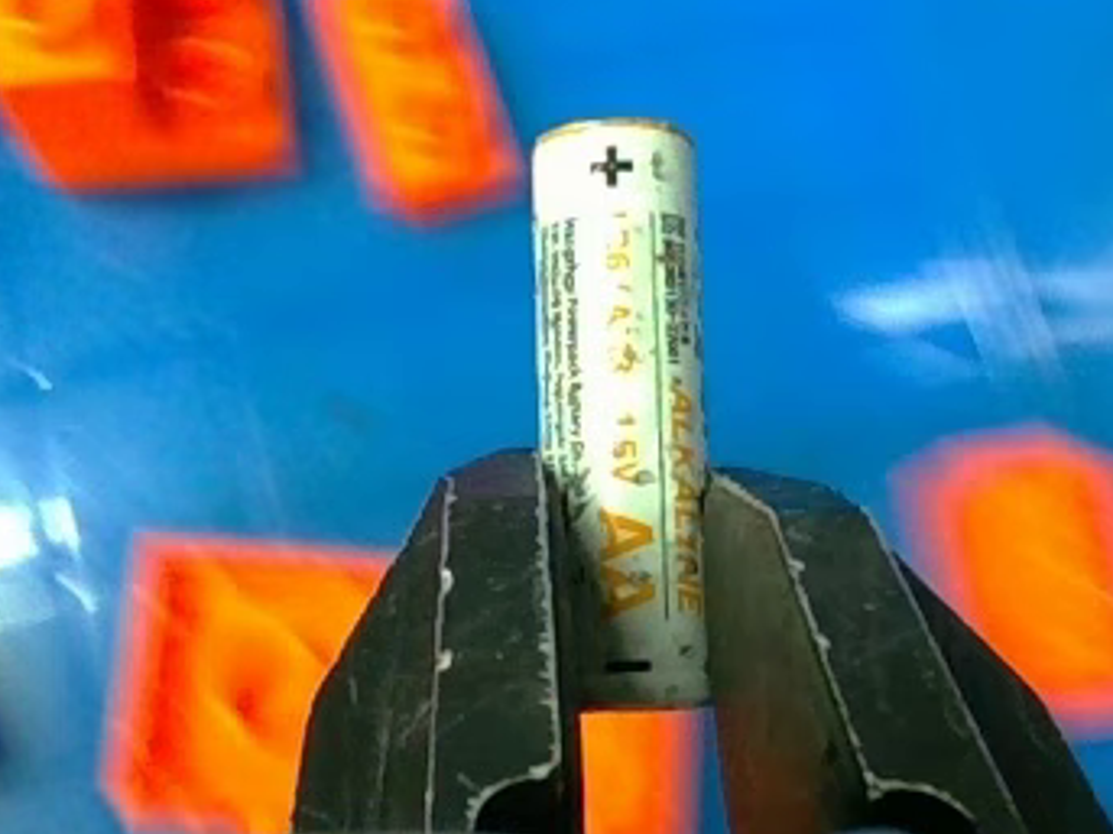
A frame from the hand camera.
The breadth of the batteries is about 1.4 centimetres.
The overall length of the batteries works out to 5.1 centimetres.
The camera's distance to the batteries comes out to 10.6 centimetres.
